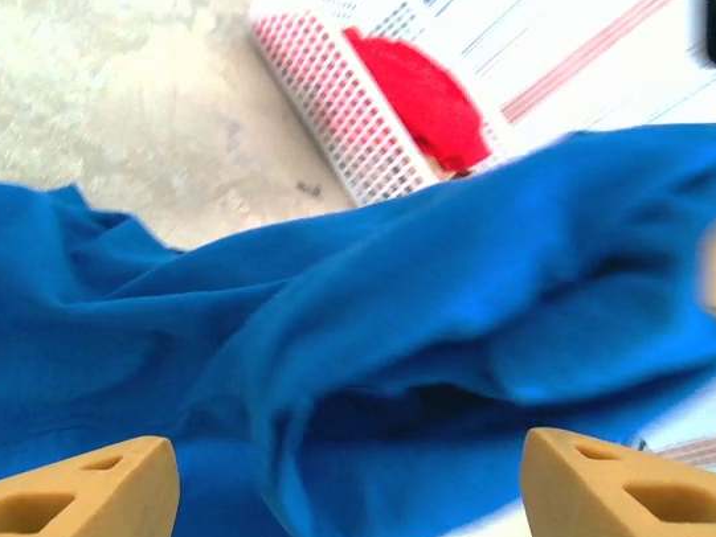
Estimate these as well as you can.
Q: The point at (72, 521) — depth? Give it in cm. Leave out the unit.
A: 6.3
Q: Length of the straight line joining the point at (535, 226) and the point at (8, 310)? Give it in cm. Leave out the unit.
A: 23.1
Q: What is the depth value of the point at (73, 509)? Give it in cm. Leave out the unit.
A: 6.6
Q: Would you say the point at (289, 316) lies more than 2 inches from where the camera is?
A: Yes.
